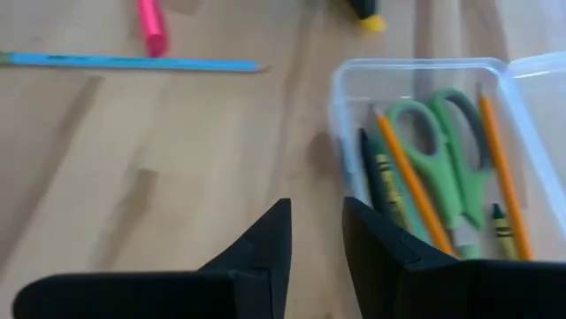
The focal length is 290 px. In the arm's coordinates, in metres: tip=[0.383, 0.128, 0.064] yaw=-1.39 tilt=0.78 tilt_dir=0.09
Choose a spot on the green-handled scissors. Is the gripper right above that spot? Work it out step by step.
Green-handled scissors: at (455, 181)
Going straight down, the gripper lands at: (294, 240)
Offset right in the image ≈ 0.106 m
Offset up in the image ≈ 0.037 m
Image right, in the arm's axes = (cos(yaw), sin(yaw)) = (cos(-1.39), sin(-1.39)) = (0.180, -0.984)
Image up, in the arm's axes = (-sin(yaw), cos(yaw)) = (0.984, 0.180)
Move = offset right × image right + offset up × image up = 0.106 × (0.180, -0.984) + 0.037 × (0.984, 0.180) = (0.055, -0.098) m
New position = tip + move = (0.383, 0.128) + (0.055, -0.098) = (0.438, 0.030) m
Length of the move = √(0.055² + (-0.098)²) = 0.112 m
Lined up (within 0.02 m)? 0.112 ≥ 0.02, so no
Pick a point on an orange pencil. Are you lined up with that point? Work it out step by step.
Orange pencil: at (488, 116)
Going straight down, the gripper lands at: (294, 240)
Offset right in the image ≈ 0.135 m
Offset up in the image ≈ 0.083 m
Image right, in the arm's axes = (cos(yaw), sin(yaw)) = (cos(-1.39), sin(-1.39)) = (0.180, -0.984)
Image up, in the arm's axes = (-sin(yaw), cos(yaw)) = (0.984, 0.180)
Move = offset right × image right + offset up × image up = 0.135 × (0.180, -0.984) + 0.083 × (0.984, 0.180) = (0.106, -0.118) m
New position = tip + move = (0.383, 0.128) + (0.106, -0.118) = (0.489, 0.010) m
Length of the move = √(0.106² + (-0.118)²) = 0.159 m
Lined up (within 0.02 m)? 0.159 ≥ 0.02, so no
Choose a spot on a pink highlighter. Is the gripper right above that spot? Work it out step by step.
Pink highlighter: at (154, 30)
Going straight down, the gripper lands at: (294, 240)
Offset right in the image ≈ -0.101 m
Offset up in the image ≈ 0.138 m
Image right, in the arm's axes = (cos(yaw), sin(yaw)) = (cos(-1.39), sin(-1.39)) = (0.180, -0.984)
Image up, in the arm's axes = (-sin(yaw), cos(yaw)) = (0.984, 0.180)
Move = offset right × image right + offset up × image up = -0.101 × (0.180, -0.984) + 0.138 × (0.984, 0.180) = (0.118, 0.124) m
New position = tip + move = (0.383, 0.128) + (0.118, 0.124) = (0.501, 0.252) m
Length of the move = √(0.118² + 0.124²) = 0.171 m
Lined up (within 0.02 m)? 0.171 ≥ 0.02, so no
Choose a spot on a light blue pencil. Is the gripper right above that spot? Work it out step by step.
Light blue pencil: at (11, 58)
Going straight down, the gripper lands at: (294, 240)
Offset right in the image ≈ -0.190 m
Offset up in the image ≈ 0.111 m
Image right, in the arm's axes = (cos(yaw), sin(yaw)) = (cos(-1.39), sin(-1.39)) = (0.180, -0.984)
Image up, in the arm's axes = (-sin(yaw), cos(yaw)) = (0.984, 0.180)
Move = offset right × image right + offset up × image up = -0.190 × (0.180, -0.984) + 0.111 × (0.984, 0.180) = (0.075, 0.207) m
New position = tip + move = (0.383, 0.128) + (0.075, 0.207) = (0.458, 0.335) m
Length of the move = √(0.075² + 0.207²) = 0.220 m
Lined up (within 0.02 m)? 0.220 ≥ 0.02, so no
